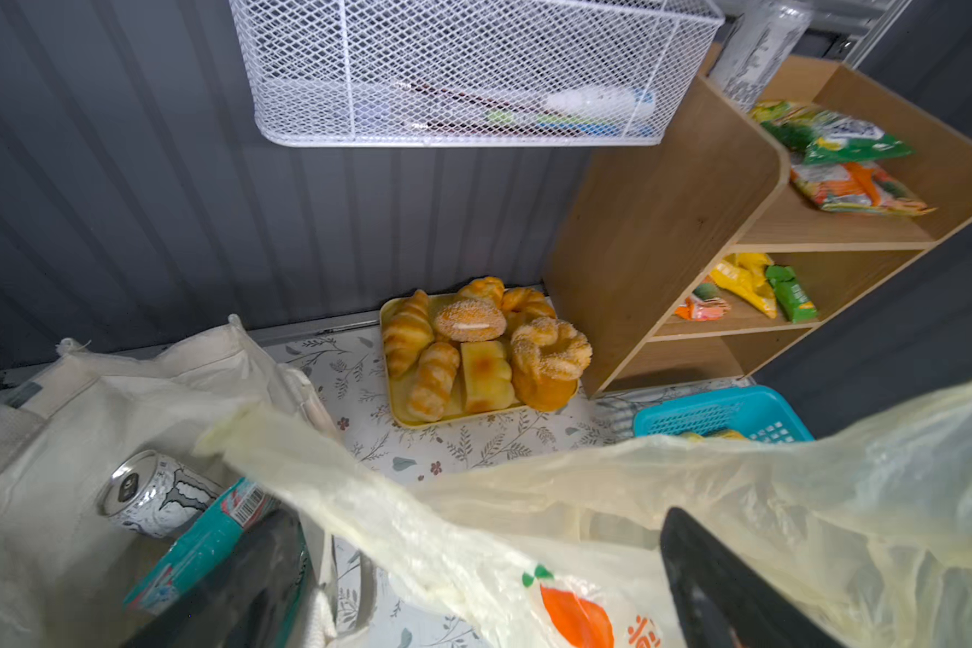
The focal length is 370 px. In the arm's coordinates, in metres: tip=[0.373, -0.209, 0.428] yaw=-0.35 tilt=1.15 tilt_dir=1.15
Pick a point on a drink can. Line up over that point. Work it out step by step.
Drink can: at (157, 494)
Where the gripper would land: (411, 617)
Gap right in the picture ≈ -0.231 m
Gap up in the picture ≈ 0.075 m
Picture right, in the arm's axes = (cos(yaw), sin(yaw)) = (cos(-0.35), sin(-0.35)) = (0.939, -0.343)
Picture up, in the arm's axes = (-sin(yaw), cos(yaw)) = (0.343, 0.939)
Move = gap right × picture right + gap up × picture up = -0.231 × (0.939, -0.343) + 0.075 × (0.343, 0.939) = (-0.191, 0.150) m
Goal = tip + move = (0.373, -0.209) + (-0.191, 0.150) = (0.182, -0.059) m
Distance to move = √((-0.191)² + 0.150²) = 0.243 m
Already lined up (within 0.02 m)? 0.243 ≥ 0.02, so no
